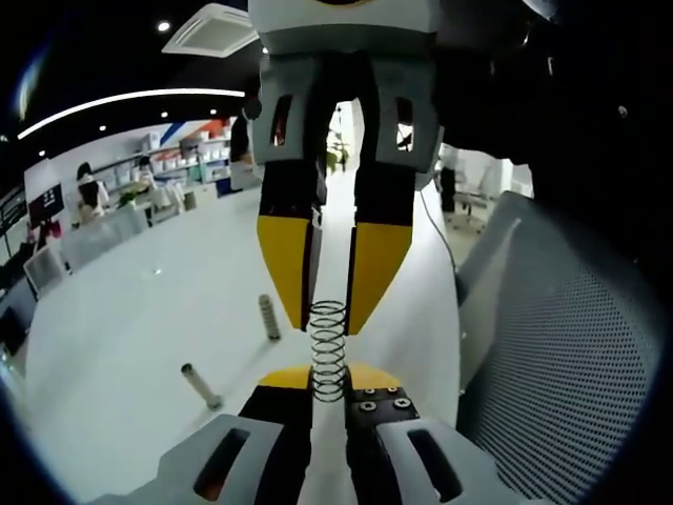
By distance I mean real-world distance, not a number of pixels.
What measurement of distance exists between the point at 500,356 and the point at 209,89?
5.083 metres

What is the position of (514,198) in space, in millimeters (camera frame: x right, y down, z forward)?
(251, -87, 225)

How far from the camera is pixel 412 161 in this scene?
0.077 metres

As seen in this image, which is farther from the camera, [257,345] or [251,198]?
[251,198]

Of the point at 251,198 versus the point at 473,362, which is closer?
the point at 473,362

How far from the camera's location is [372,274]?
0.082m

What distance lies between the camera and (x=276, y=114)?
0.262ft

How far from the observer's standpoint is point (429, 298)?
0.952ft

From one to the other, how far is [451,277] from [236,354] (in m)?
0.333

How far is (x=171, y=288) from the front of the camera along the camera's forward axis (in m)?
0.338

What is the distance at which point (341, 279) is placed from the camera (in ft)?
1.137

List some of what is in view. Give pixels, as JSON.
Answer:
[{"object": "loose spring", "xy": [327, 331]}]

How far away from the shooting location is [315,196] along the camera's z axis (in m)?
0.085

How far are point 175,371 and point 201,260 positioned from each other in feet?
1.019

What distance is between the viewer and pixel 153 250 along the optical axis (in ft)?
1.730

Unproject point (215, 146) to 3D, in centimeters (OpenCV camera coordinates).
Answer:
(-246.9, -237.5, 374.3)

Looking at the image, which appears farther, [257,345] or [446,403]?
[257,345]

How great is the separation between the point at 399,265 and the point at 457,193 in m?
4.123
